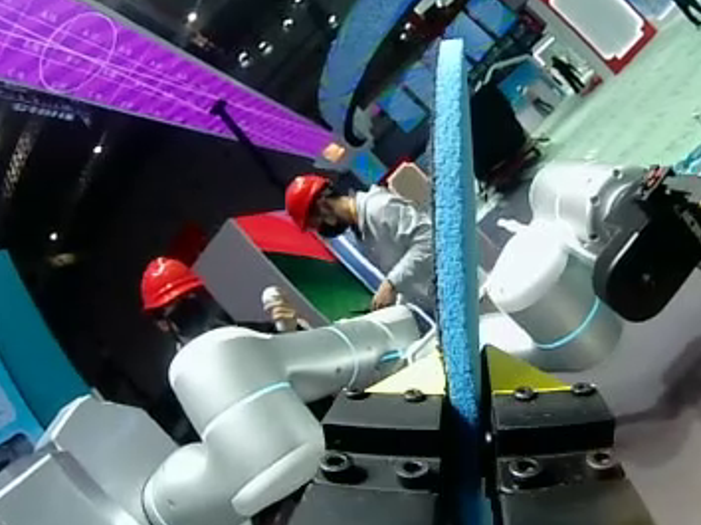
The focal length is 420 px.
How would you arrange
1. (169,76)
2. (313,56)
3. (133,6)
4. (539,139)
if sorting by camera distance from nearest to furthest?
(133,6) < (169,76) < (539,139) < (313,56)

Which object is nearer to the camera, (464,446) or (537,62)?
(464,446)

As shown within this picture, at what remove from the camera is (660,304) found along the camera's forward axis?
0.254 meters

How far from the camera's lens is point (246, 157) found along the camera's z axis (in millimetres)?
8320

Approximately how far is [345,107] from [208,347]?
27.378 feet

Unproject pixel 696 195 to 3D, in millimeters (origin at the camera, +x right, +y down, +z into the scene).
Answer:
(187, -32, 170)

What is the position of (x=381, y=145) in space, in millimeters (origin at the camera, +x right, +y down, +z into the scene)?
(569, -2307, 8097)

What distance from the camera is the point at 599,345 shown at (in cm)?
39.2

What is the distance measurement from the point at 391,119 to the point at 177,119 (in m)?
4.387

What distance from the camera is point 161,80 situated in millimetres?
6384

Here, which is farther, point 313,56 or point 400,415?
point 313,56

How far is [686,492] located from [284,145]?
8912 mm

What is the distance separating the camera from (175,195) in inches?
295.77

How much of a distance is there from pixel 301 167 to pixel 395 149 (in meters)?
1.988

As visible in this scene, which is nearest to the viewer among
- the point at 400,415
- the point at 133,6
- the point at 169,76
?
the point at 400,415

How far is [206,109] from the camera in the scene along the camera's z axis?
311.62 inches

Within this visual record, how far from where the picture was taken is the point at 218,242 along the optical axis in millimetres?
5596

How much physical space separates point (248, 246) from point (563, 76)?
629.0cm

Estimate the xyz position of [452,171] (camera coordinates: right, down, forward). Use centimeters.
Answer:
(2.2, -2.0, 8.8)

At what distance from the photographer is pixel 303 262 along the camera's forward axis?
6.024 m

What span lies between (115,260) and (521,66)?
846.5 centimetres

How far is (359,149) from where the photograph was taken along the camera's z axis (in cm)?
822.4

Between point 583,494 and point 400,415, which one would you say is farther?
point 400,415
